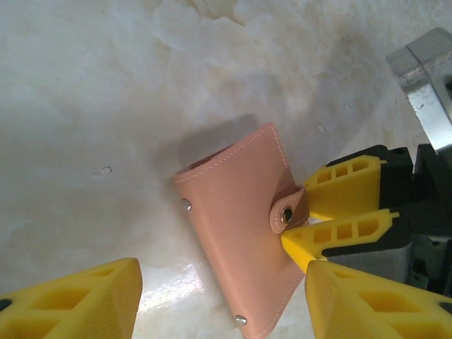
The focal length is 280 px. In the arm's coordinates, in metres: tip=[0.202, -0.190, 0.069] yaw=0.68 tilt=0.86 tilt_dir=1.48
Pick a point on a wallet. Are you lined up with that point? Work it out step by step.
Wallet: at (242, 197)
Spot straight below the gripper: (150, 251)
Gap right in the image ≈ 0.040 m
Gap up in the image ≈ 0.027 m
Image right, in the arm's axes = (cos(yaw), sin(yaw)) = (cos(0.68), sin(0.68)) = (0.778, 0.629)
Image up, in the arm's axes = (-sin(yaw), cos(yaw)) = (-0.629, 0.778)
Move = gap right · image right + gap up · image up = 0.040 · (0.778, 0.629) + 0.027 · (-0.629, 0.778) = (0.014, 0.046) m
Target = tip + move = (0.202, -0.190) + (0.014, 0.046) = (0.216, -0.144) m
Length of the move = √(0.014² + 0.046²) = 0.048 m
Lined up (within 0.02 m)? 0.048 ≥ 0.02, so no
